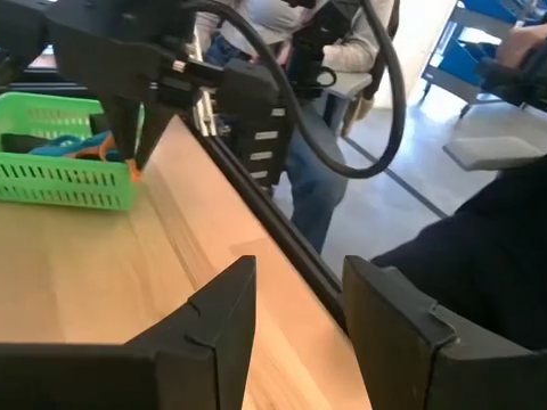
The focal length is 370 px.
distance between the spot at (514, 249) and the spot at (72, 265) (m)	0.792
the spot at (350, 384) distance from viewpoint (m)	0.259
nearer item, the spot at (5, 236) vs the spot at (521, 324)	spot at (5, 236)
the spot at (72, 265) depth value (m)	0.279
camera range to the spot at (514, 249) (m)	0.745
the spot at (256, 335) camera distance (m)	0.272
